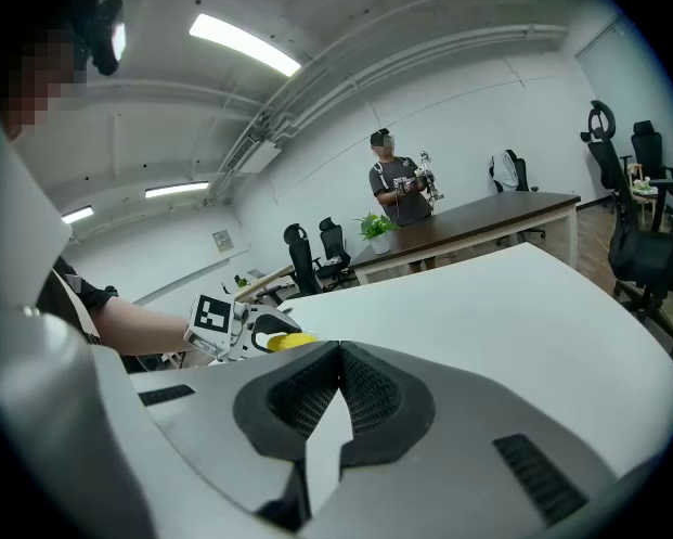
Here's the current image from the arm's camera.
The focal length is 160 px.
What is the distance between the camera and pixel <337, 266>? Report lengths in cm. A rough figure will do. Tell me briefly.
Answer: Pixel <337, 266> lies at roughly 252 cm from the camera.
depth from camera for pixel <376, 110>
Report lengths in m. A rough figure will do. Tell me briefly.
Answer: From the viewpoint of this photo, pixel <376, 110> is 1.87 m away.
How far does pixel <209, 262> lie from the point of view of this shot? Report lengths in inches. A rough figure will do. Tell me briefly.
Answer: Pixel <209, 262> sits 145 in from the camera.
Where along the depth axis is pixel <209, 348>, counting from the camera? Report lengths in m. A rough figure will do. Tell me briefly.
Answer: Pixel <209, 348> sits 0.20 m from the camera.
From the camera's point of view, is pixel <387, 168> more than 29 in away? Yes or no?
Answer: yes
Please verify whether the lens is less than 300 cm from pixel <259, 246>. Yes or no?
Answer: no
